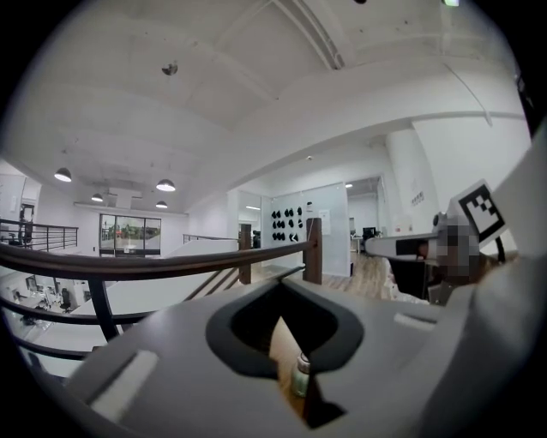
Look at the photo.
> I want to know how far point (309, 183) is from the camera.
(A) 6.33 meters
(B) 3.50 meters
(B)
> What's the as-the-crow-flies distance from point (191, 159) to point (322, 159)?
(A) 8.46 meters
(B) 3.90 meters
(C) 18.36 meters
(B)
> does point (232, 197) exceed 6 meters in distance from the camera
(A) Yes
(B) No
(B)
> Need depth of point (210, 135) from the camera.
(A) 2.70 meters
(B) 1.40 meters
(A)
> Give the depth of point (191, 159) relative to the camera.
(A) 3.38 meters
(B) 1.00 meters
(C) 6.23 meters
(D) 1.83 meters
(A)
